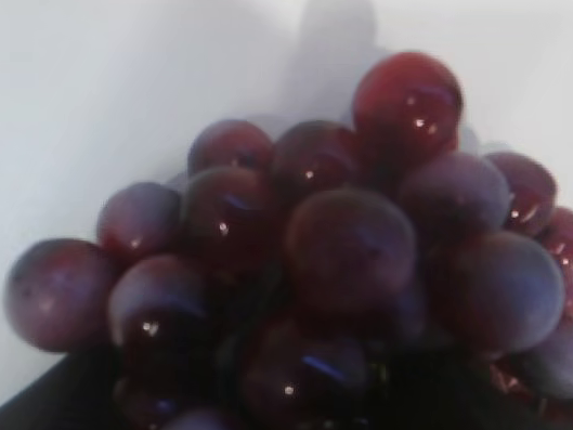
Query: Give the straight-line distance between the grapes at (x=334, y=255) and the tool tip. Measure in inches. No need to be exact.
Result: 2
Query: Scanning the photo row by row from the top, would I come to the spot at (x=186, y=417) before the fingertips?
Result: no
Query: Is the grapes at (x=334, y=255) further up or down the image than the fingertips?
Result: up
